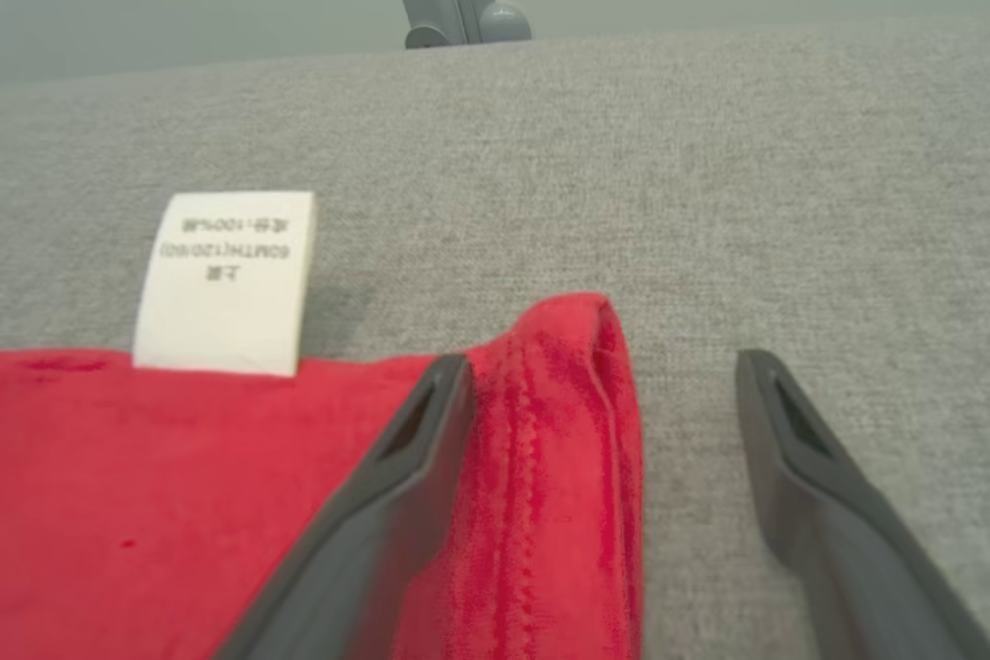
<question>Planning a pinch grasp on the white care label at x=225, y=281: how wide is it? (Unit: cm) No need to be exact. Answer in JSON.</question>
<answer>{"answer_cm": 3}</answer>
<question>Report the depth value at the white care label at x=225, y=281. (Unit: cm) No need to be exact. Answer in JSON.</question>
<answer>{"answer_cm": 11}</answer>
